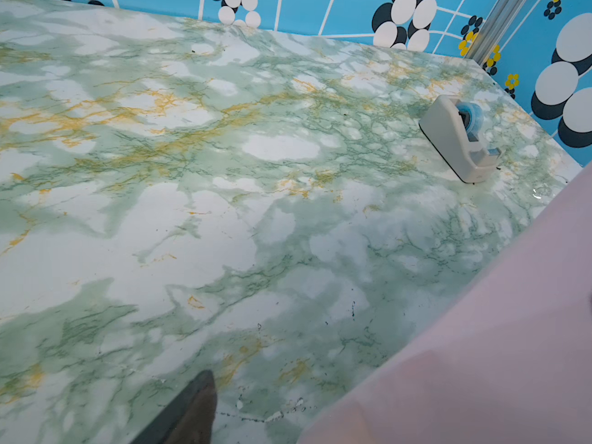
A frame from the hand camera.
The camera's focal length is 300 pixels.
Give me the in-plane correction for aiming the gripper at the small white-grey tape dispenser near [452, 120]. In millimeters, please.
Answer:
Right by 160 mm, then up by 5 mm
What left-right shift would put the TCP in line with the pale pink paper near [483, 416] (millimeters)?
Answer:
Right by 39 mm
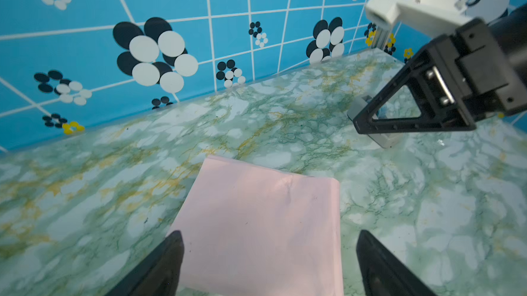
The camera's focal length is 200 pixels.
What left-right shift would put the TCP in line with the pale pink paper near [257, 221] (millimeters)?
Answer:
Left by 12 mm
